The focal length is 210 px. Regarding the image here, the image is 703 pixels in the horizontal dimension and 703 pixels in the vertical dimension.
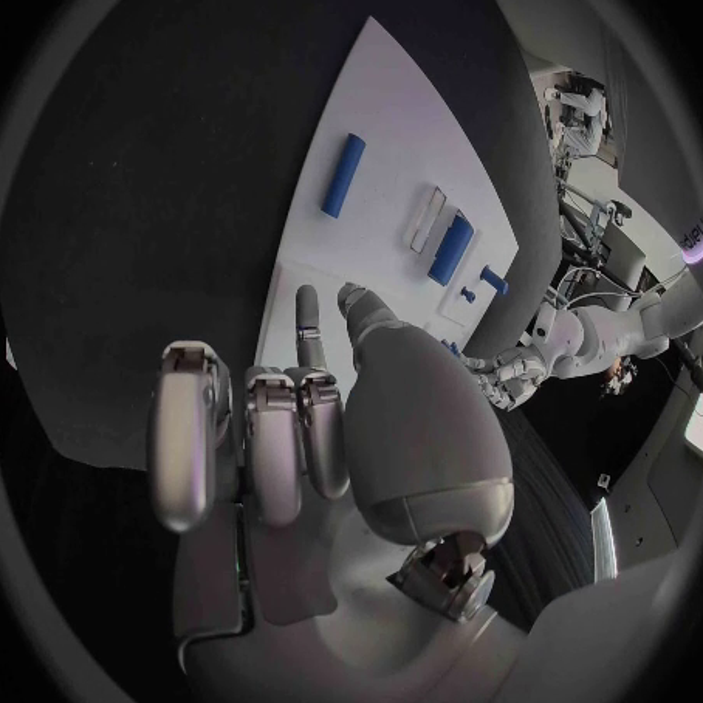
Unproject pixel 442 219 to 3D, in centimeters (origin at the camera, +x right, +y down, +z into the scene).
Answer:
(9.2, -10.7, 18.3)

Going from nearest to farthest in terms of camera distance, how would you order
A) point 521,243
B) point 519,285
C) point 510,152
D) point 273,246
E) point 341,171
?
point 341,171
point 273,246
point 510,152
point 521,243
point 519,285

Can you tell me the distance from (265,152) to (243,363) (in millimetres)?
151

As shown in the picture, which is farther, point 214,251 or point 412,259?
point 412,259

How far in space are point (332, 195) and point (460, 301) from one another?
239 millimetres

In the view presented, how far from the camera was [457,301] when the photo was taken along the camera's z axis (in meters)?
0.283

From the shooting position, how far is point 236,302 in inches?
6.21

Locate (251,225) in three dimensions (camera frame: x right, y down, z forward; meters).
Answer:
(-0.075, -0.075, 0.134)

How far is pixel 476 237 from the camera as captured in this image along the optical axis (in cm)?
23.5

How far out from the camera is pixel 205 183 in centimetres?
10.3

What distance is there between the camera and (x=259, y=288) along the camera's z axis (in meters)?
0.162

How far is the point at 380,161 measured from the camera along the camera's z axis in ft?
0.469

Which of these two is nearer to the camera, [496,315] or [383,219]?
[383,219]

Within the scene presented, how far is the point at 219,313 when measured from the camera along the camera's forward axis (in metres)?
0.154

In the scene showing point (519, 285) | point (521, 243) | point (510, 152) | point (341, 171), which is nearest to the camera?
point (341, 171)

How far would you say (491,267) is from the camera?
28.2cm

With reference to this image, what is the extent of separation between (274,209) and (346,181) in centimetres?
5.6

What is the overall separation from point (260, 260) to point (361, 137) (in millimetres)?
112

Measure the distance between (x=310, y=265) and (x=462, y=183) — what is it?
0.184 metres

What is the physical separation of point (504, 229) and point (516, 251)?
0.291 ft

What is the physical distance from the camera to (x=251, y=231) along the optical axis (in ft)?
0.447

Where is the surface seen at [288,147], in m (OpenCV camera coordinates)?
(-0.044, -0.115, 0.116)
